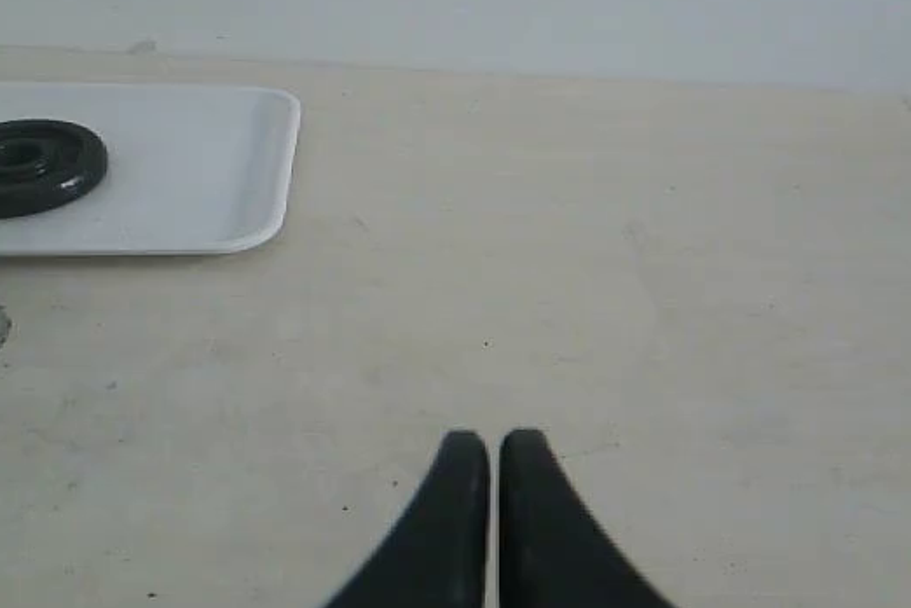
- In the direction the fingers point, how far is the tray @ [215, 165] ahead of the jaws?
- 41.0 centimetres
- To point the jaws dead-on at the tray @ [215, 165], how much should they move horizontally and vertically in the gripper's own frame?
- 17.1 centimetres left; 5.7 centimetres down
